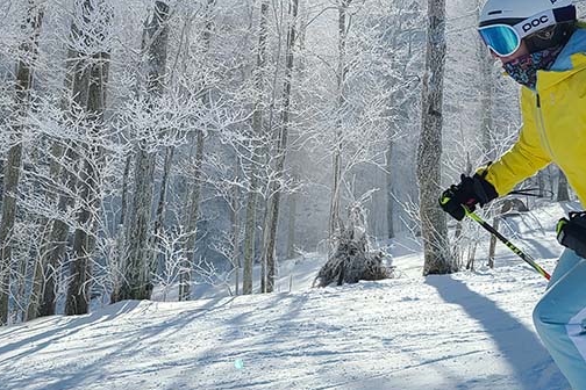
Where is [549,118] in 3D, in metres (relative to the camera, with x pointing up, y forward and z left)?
(0.31, 2.55, -1.03)

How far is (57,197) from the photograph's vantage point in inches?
499

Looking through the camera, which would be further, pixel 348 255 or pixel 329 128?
pixel 329 128

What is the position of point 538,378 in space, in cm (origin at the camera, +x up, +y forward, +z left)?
(-100, 343, -133)

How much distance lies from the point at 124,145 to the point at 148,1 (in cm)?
195

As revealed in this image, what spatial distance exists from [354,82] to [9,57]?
9441 millimetres

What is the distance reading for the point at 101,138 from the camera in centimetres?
877

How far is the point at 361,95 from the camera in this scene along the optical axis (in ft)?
57.0

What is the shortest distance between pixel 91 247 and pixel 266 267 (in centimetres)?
670

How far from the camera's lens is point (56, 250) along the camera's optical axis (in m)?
11.2

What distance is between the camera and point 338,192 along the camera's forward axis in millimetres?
14715

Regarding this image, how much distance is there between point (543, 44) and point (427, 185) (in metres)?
6.85

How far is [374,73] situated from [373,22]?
1.82m

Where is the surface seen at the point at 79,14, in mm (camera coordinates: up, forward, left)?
(2526, 9195, 2970)

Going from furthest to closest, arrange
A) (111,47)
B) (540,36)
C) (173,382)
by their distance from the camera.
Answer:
(111,47) → (173,382) → (540,36)

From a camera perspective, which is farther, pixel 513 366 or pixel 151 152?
pixel 151 152

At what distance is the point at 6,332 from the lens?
8.17 m

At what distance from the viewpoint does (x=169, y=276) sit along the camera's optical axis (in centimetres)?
1324

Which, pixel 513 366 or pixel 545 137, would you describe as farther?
pixel 513 366

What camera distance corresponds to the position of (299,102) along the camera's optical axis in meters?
17.8

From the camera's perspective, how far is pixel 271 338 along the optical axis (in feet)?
18.1

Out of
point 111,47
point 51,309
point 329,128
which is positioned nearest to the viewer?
point 111,47

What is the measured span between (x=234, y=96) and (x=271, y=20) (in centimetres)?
428
